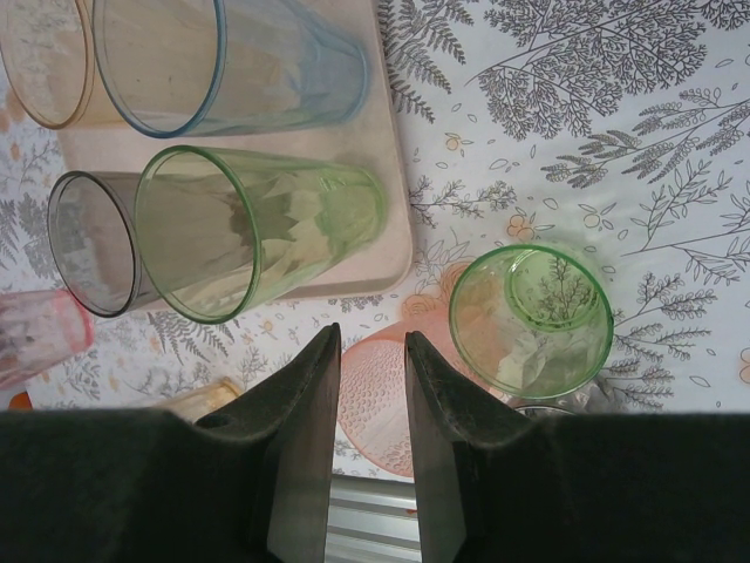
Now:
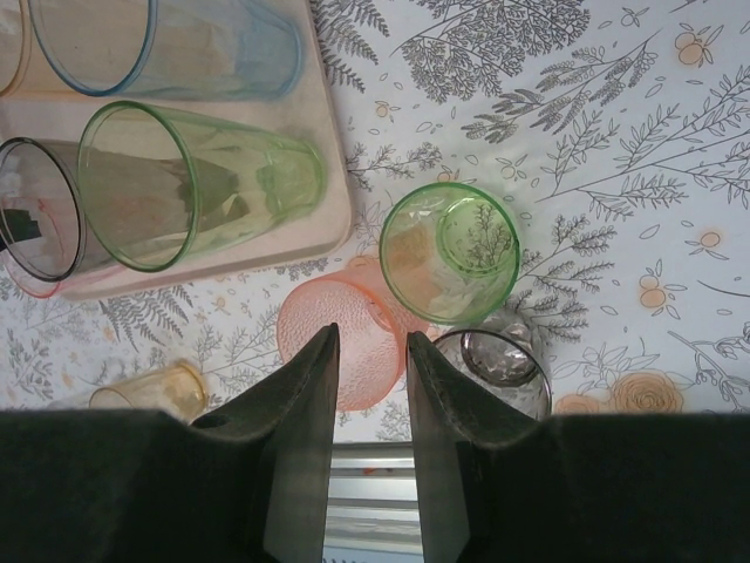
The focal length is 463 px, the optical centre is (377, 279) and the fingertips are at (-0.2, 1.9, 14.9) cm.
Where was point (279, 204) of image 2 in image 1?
[338, 246]
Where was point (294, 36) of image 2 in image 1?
[361, 60]
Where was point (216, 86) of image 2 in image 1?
[277, 121]
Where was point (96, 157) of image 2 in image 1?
[153, 198]
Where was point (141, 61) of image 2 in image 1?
[205, 106]
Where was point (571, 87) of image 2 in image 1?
[675, 132]
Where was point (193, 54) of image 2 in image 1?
[257, 92]
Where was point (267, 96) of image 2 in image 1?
[329, 124]
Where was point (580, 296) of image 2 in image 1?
[666, 362]
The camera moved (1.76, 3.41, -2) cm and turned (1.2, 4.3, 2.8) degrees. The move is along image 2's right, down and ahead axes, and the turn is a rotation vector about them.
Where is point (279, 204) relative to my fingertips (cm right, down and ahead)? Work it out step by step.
Match in image 1: (338, 246)
Lens distortion: small
Without the rotation = (338, 246) rotated by (-1.2, -4.3, -2.8) degrees = (301, 258)
Shift in y = 258 - 204 = 54 px
Pixels from centre = 258 - 279 = -21 px
Depth = (focal length * move down - pixels from centre * move ahead) / shift = (463 * 3.41 - (-21) * (-2)) / 54 = (1578.83 - 42) / 54 = 1536.83 / 54 = 28.5 cm
Right of the camera = (x - centre x) * depth / focal length = (279 - 377) * 28.5 / 463 = -6.0 cm
Down from the camera = (y - centre y) * depth / focal length = (204 - 279) * 28.5 / 463 = -4.6 cm
Offset = (right, down, depth) - fingertips = (-6.0, -4.6, 28.5) - (-0.2, 1.9, 14.9) = (-5.8, -6.5, 13.6) cm
Between the fingers? no
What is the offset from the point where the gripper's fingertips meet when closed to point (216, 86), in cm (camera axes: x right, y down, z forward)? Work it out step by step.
Match in image 1: (277, 121)
Lens distortion: small
Without the rotation = (277, 121) rotated by (-1.2, -4.3, -2.8) degrees = (233, 135)
Shift in y = 135 - 86 = 49 px
Pixels from centre = 135 - 279 = -144 px
Depth = (focal length * move down - pixels from centre * move ahead) / shift = (463 * 3.41 - (-144) * (-2)) / 49 = (1578.83 - 288) / 49 = 1290.83 / 49 = 26.3 cm
Right of the camera ~ -9.3 cm
Down from the camera ~ -11.1 cm
Offset = (right, down, depth) - fingertips = (-9.3, -11.1, 26.3) - (-0.2, 1.9, 14.9) = (-9.1, -13.0, 11.4) cm
Between the fingers? no
